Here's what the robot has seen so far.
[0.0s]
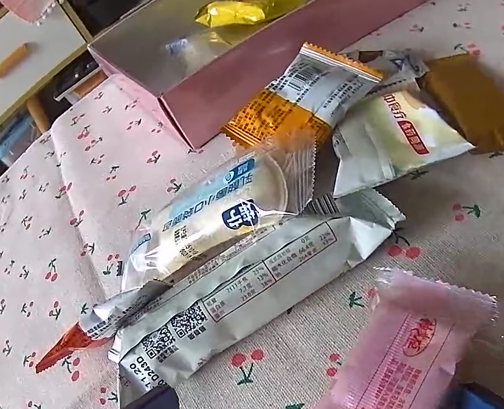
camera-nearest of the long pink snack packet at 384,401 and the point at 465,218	the long pink snack packet at 384,401
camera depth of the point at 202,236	19.8cm
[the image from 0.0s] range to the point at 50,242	29.8cm
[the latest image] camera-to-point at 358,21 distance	29.5cm
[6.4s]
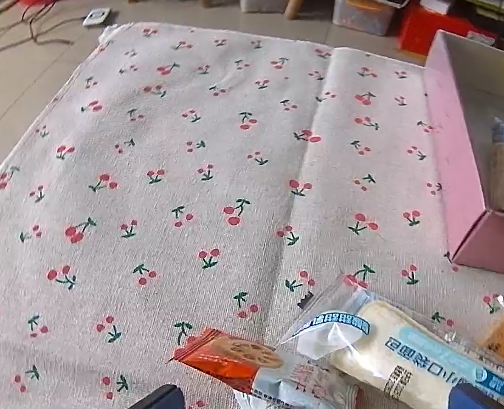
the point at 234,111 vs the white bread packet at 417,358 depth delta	13.9cm
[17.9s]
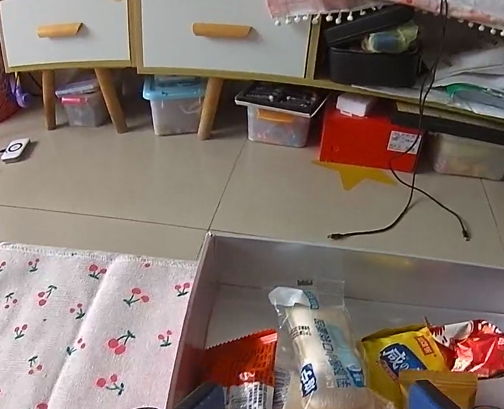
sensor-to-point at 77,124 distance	115.6cm
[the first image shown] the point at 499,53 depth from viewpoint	24.5cm
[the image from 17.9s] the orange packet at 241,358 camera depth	22.7cm
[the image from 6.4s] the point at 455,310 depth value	21.1cm
